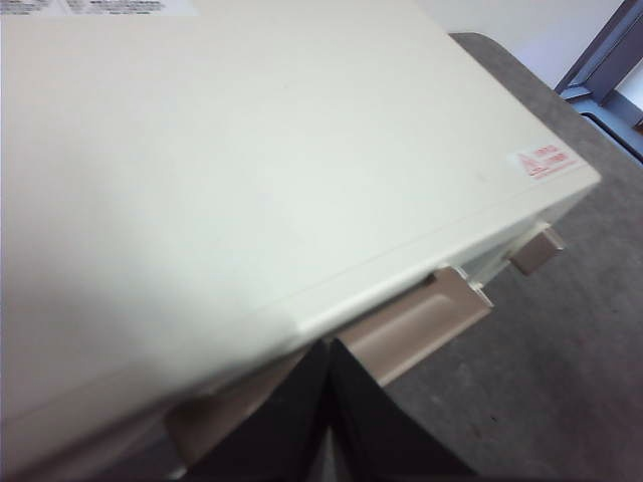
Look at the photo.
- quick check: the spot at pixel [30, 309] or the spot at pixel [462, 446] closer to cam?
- the spot at pixel [30, 309]
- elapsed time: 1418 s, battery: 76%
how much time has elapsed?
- 1418 s have elapsed.
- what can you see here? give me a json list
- ["large white panel or cabinet", "labels", "long tan piece", "small brown block", "dark grey floor", "blue frame", "black gripper tips"]
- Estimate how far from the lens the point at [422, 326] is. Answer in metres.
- 0.18 m
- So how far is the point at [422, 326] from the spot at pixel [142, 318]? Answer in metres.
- 0.10 m
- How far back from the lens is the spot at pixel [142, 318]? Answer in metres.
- 0.14 m
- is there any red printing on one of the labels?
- yes, there is
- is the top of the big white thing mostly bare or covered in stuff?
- it's mostly bare, with just a few stickers on it.
